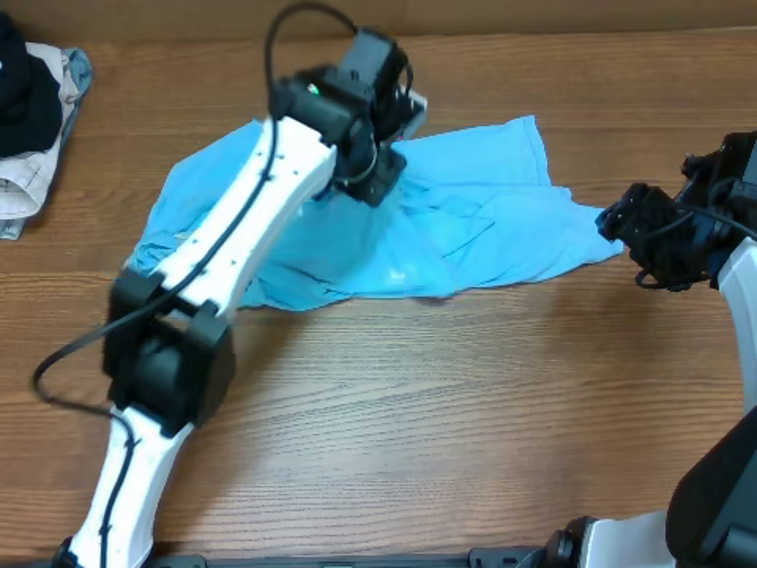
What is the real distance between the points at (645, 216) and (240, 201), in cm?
44.6
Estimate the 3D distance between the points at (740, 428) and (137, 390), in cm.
42.0
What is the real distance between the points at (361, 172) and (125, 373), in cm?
32.2
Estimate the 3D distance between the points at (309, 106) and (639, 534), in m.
0.441
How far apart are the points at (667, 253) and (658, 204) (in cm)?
6.2
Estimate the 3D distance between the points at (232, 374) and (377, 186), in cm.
28.4
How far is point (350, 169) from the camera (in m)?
0.715
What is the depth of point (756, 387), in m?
0.486
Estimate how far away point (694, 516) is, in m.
0.467
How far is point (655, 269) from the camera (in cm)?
75.3
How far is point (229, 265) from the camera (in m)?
0.529
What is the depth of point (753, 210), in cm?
57.6
